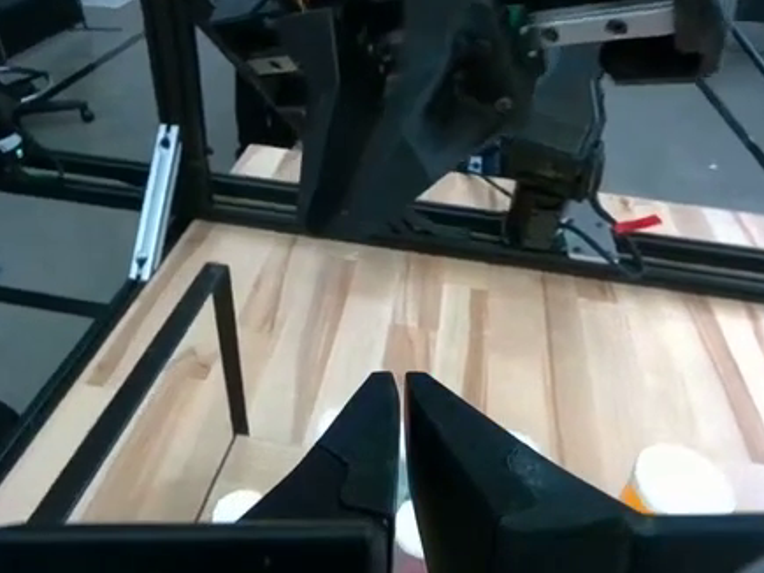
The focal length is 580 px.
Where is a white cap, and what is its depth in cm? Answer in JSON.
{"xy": [684, 485], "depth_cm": 27.4}
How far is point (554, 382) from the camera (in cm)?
46.9
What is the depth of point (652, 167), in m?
2.541
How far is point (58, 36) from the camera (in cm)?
337.5
